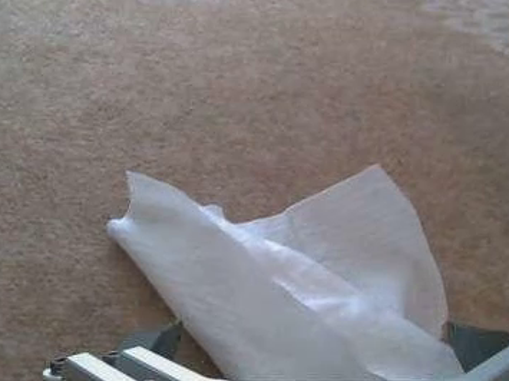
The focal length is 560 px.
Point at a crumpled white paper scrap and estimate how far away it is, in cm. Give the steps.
Position in the image: (293, 272)
Endpoints: (148, 280), (439, 271)
Size in the image = sqrt((439 - 148)^2 + (280 - 271)^2) = 291 px
Actual size ≈ 13.6 cm
Distance from the camera = focal length * actual size / size in the image = 560 * 13.6 / 291 = 26.2 cm
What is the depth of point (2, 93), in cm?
33.4
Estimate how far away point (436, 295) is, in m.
0.262
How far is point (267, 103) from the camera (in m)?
0.377
